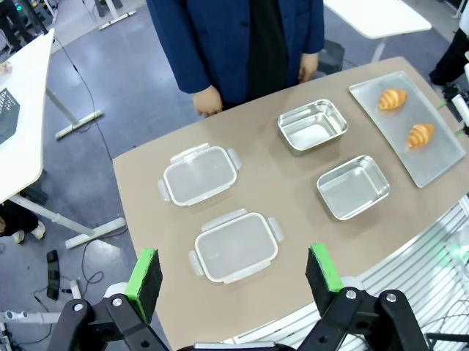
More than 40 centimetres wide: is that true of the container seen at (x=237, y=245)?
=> no
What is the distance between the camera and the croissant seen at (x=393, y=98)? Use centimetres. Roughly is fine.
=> Maybe 74 centimetres.
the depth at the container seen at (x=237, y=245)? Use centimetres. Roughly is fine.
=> About 64 centimetres from the camera.
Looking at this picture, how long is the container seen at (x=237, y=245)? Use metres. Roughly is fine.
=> Roughly 0.24 metres.
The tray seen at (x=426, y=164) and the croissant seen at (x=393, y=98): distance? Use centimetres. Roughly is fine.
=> My estimate is 24 centimetres.
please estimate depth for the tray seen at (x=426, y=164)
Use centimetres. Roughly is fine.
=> The camera is 69 centimetres from the tray seen at (x=426, y=164).
